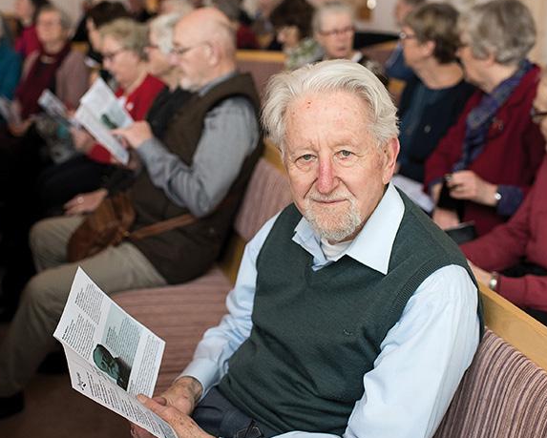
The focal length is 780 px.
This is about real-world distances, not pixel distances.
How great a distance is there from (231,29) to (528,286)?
62.6 inches

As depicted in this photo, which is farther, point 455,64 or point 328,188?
point 455,64

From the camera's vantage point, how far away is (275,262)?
74.4 inches

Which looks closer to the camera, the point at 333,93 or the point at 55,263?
the point at 333,93

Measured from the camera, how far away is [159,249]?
294 cm

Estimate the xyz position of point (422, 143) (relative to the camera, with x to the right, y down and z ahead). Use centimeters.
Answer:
(69, -35, 361)

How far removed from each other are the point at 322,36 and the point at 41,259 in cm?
209

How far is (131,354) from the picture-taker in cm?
177

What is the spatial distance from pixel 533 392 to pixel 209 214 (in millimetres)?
1706

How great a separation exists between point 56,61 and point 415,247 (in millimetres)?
4428

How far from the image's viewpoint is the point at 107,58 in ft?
13.0

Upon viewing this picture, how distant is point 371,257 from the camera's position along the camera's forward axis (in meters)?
1.63

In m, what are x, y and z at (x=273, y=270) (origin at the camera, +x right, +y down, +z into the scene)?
(0.00, 0.12, 1.88)

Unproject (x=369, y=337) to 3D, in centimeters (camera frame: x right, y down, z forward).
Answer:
(20, 24, 161)

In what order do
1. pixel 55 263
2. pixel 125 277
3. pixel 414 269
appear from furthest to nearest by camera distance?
pixel 55 263 > pixel 125 277 > pixel 414 269

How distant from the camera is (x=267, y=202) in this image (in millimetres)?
2809

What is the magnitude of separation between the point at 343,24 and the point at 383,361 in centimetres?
322

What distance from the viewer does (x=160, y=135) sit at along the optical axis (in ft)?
11.4

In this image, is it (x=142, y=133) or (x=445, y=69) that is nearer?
(x=142, y=133)

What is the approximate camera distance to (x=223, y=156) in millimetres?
2830

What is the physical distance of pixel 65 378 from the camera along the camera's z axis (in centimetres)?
334

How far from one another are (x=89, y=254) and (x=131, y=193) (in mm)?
296

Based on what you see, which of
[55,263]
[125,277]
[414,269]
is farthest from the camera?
[55,263]
